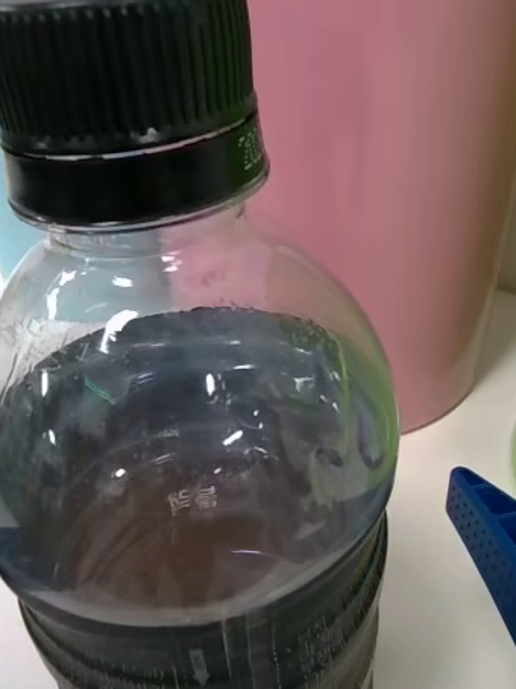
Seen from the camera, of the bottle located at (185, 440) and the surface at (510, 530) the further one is the surface at (510, 530).
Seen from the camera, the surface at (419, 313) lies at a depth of 22.1 cm.
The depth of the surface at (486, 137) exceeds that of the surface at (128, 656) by 10.5 cm.
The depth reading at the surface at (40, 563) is 7.7 cm.
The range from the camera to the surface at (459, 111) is 17.5 cm.
